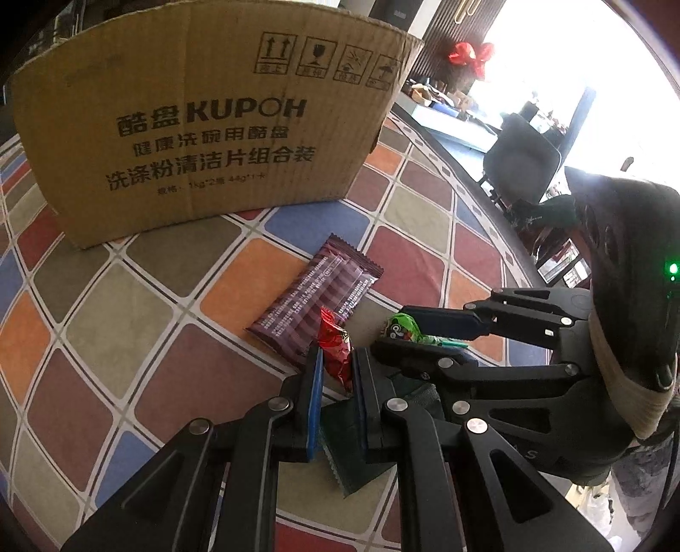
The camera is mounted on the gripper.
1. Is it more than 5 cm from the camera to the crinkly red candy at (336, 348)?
Yes
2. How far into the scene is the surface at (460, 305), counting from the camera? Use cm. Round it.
Its depth is about 20 cm.
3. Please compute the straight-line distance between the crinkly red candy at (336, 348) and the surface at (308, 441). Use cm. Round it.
roughly 6 cm
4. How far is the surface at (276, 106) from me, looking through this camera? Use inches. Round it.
That's 4 in.
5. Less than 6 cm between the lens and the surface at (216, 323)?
No
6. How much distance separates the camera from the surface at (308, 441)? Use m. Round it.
About 0.07 m.
